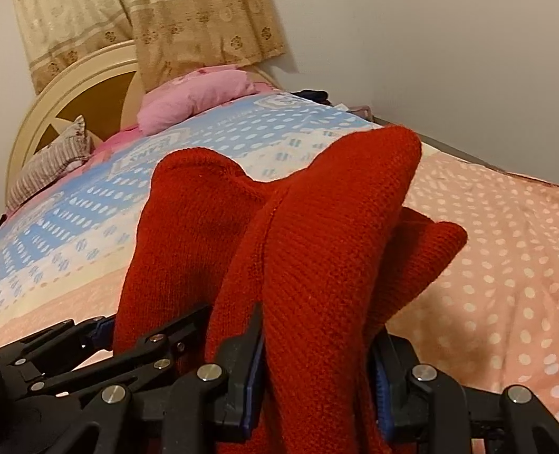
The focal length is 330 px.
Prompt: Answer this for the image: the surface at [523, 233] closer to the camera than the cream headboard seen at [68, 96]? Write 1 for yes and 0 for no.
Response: 1

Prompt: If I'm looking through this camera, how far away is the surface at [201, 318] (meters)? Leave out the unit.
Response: 0.153

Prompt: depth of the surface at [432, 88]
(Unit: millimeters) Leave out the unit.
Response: 1358

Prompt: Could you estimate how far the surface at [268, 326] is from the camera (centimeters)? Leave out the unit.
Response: 9.5

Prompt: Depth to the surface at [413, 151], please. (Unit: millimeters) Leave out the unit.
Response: 113

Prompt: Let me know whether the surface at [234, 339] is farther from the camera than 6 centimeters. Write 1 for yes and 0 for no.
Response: 1

